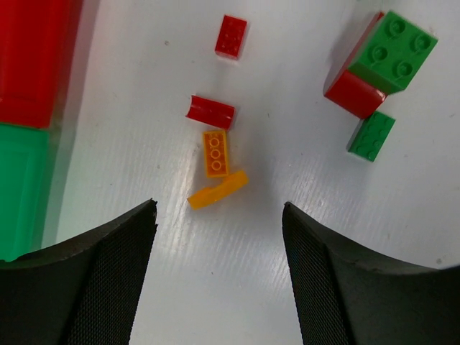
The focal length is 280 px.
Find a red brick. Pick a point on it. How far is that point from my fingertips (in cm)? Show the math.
Where the fingertips would meet: pixel (217, 207), depth ≈ 14.9 cm
Red brick: pixel (210, 111), depth ≈ 19.1 cm
Ahead = object depth − fingertip depth = 19.1 − 14.9 = 4.2 cm
Right of the fingertips ≈ -0.6 cm
Down from the fingertips ≈ -6.0 cm
Distance = √(ahead² + right² + down²) = √(4.2² + (-0.6)² + (-6.0)²) = 7.3 cm
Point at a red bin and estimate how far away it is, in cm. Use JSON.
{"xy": [32, 57], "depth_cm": 16.6}
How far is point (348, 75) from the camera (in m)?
0.17
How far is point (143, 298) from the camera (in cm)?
22.3
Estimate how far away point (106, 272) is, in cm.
9.3
